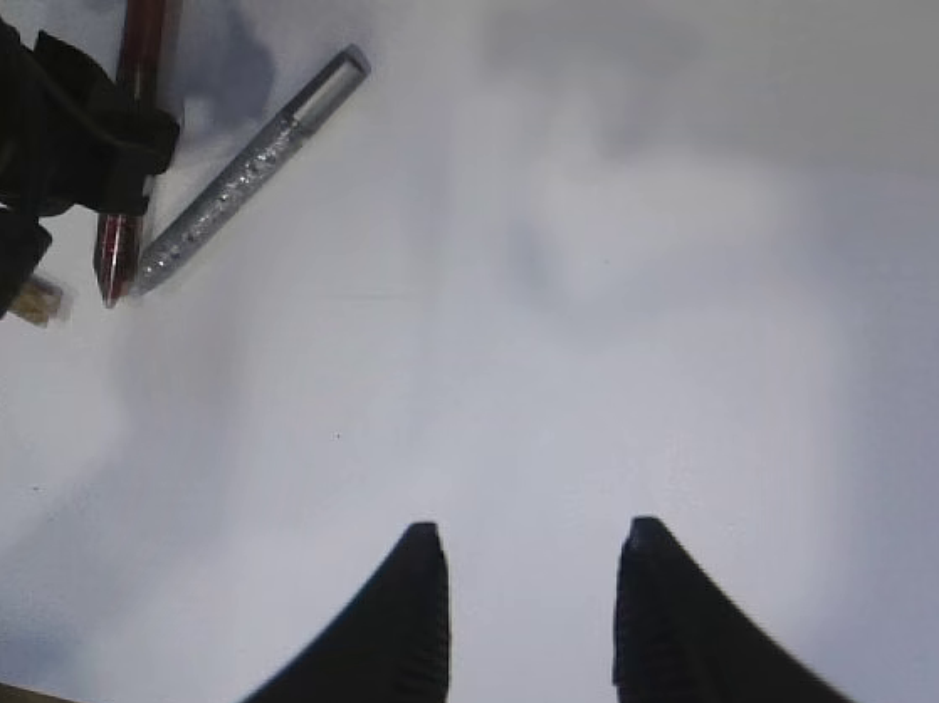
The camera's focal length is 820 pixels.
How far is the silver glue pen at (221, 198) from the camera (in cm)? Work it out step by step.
Real span ~ 13.1 cm
Opposite edges: (133, 287), (362, 58)
Span in the image = sqrt((362 - 133)**2 + (287 - 58)**2) = 324 px
Depth = focal length * real span / span in the image = 820 * 13.1 / 324 = 33.2 cm
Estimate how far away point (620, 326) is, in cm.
30.6
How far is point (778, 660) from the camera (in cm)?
8.2
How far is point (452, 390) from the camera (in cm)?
32.4
